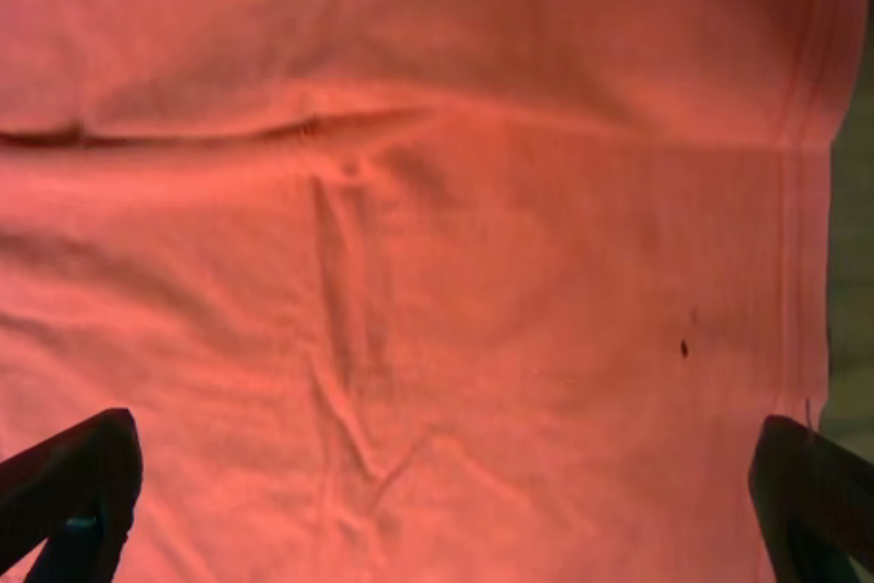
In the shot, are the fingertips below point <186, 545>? no
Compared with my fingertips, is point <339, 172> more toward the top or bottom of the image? top
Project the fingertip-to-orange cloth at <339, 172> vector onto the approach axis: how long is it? 14.2 centimetres
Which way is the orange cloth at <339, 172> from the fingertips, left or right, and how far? left: 3.9 centimetres
